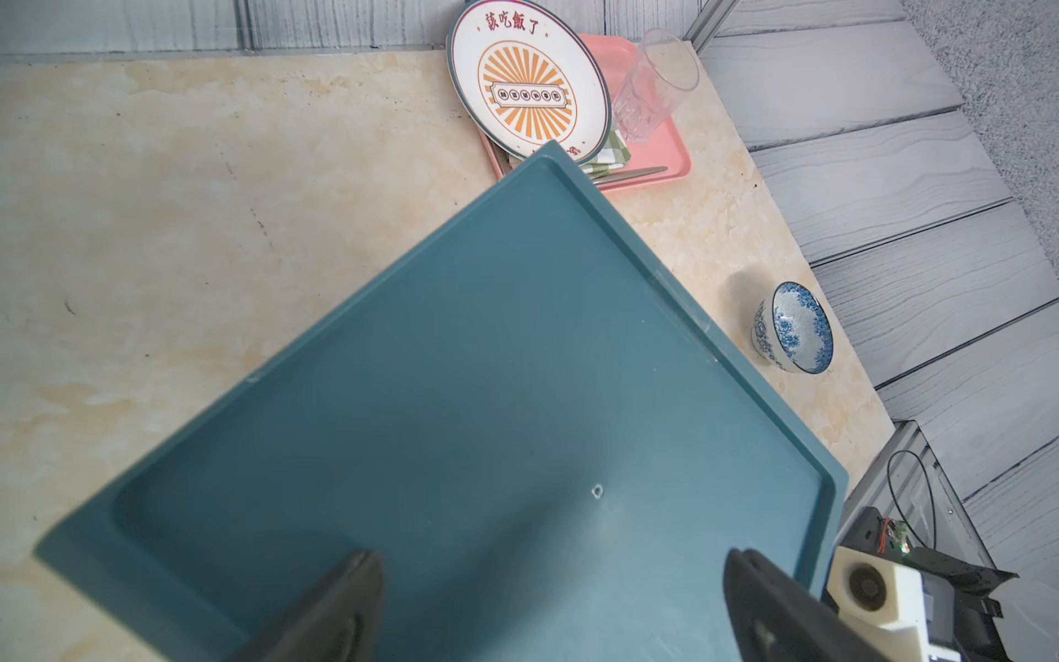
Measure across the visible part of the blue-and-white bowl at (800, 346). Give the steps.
Physical size ≈ 12.1 cm
Opposite edges: (763, 301), (828, 366)
Size in pixels = √((828 - 763)² + (366 - 301)²) = 92 px
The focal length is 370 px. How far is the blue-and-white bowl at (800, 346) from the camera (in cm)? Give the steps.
Distance from the camera = focal length · physical size / size in pixels = 370 · 12.1 / 92 = 48.7 cm
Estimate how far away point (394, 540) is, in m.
0.11
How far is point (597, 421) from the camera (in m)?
0.14
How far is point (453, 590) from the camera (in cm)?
11.3
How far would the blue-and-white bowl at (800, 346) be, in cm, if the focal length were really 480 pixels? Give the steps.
Distance from the camera = focal length · physical size / size in pixels = 480 · 12.1 / 92 = 63.1 cm
